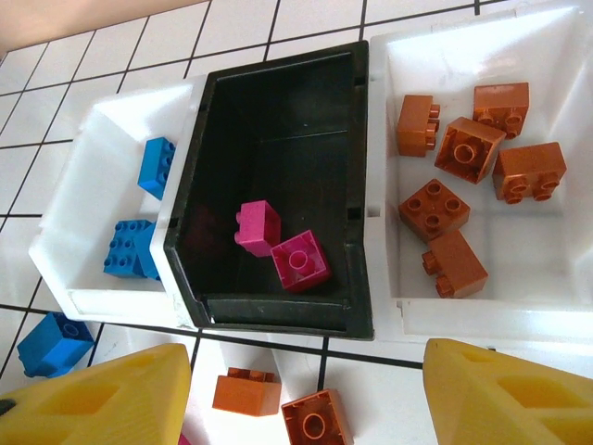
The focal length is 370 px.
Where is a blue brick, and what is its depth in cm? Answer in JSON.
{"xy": [58, 342], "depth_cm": 28.1}
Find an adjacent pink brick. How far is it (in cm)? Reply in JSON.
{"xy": [299, 259], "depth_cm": 25.1}
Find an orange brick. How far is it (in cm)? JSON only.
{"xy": [433, 212], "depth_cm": 23.1}
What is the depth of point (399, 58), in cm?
23.1
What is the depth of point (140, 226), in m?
0.31
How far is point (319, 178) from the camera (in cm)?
29.2
